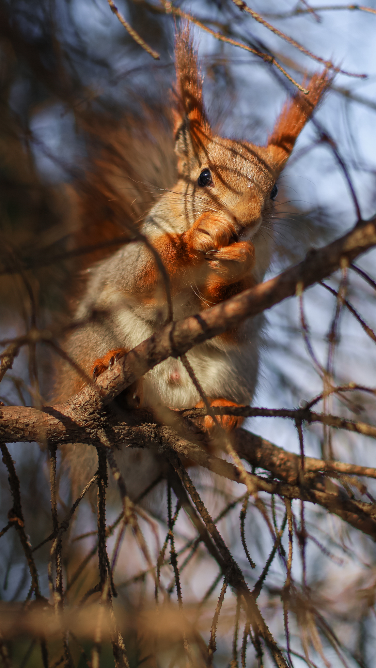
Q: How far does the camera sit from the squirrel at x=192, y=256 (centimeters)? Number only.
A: 25.3
